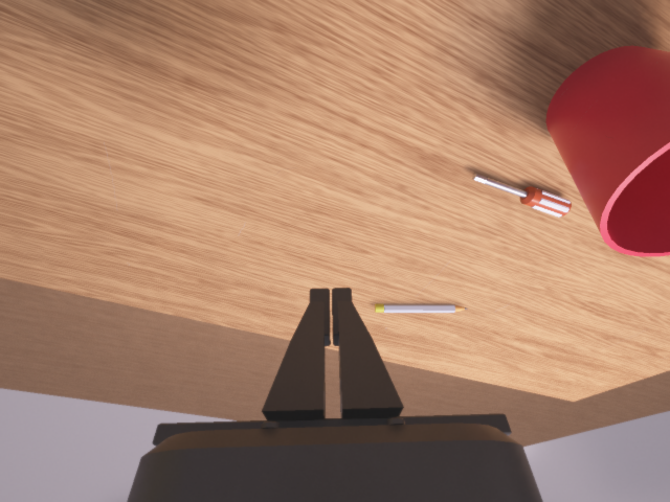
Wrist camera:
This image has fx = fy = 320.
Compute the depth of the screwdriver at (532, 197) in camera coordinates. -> 25 centimetres.
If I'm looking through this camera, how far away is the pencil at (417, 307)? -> Close to 39 centimetres.
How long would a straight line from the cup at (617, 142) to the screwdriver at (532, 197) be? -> Around 11 centimetres.
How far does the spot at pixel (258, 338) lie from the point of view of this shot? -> Somewhere near 241 centimetres.
